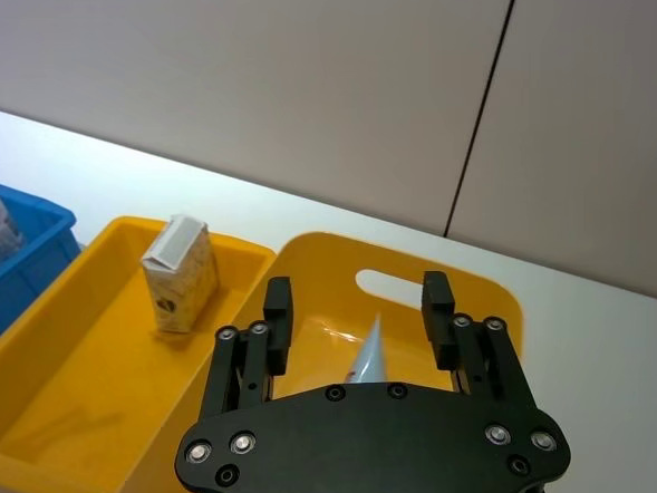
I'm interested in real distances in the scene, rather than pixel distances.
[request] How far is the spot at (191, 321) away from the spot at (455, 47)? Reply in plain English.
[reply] My estimate is 37.2cm.
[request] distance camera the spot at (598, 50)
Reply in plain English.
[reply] About 36.0cm.
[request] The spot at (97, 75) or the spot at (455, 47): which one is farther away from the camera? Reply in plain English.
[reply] The spot at (97, 75) is deeper.
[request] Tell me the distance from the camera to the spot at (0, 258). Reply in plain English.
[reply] Roughly 46.1cm.
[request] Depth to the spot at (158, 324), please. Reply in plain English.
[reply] Looks like 44.0cm.
